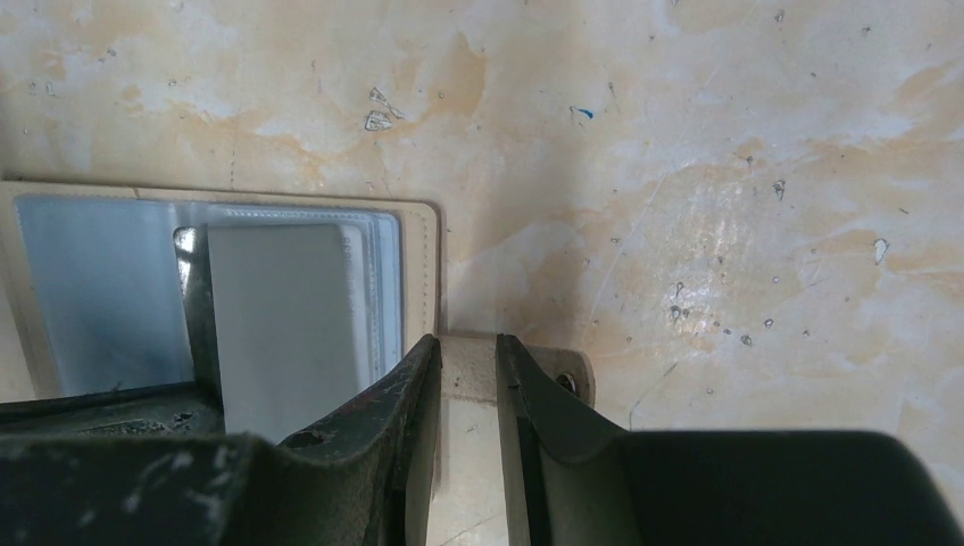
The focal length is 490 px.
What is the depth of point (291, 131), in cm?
14.8
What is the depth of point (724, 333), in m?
0.139
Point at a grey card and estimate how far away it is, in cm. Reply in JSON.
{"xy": [279, 267], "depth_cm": 15.2}
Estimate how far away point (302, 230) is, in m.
0.151
